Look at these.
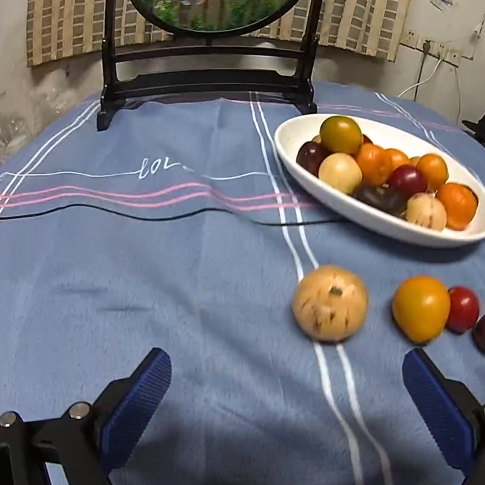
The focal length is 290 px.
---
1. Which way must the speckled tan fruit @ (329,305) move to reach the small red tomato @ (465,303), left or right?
right
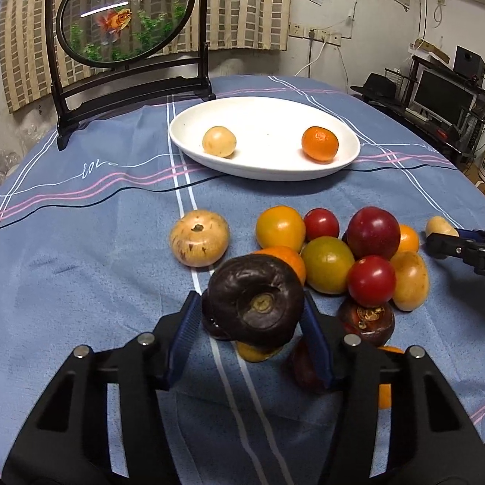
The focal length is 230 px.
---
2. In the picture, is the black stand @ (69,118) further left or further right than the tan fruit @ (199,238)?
left
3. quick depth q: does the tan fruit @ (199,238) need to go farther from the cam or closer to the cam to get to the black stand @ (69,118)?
farther
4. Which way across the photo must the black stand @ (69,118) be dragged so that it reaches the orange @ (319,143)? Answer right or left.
right
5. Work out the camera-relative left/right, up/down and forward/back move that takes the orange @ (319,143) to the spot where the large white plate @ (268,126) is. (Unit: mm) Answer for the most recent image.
51 millimeters left, 65 millimeters up, 90 millimeters forward
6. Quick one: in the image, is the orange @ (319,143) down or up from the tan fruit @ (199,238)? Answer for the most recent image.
up
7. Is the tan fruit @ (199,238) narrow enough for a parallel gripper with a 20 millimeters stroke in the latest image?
nope
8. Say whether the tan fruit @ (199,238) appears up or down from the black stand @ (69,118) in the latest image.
down
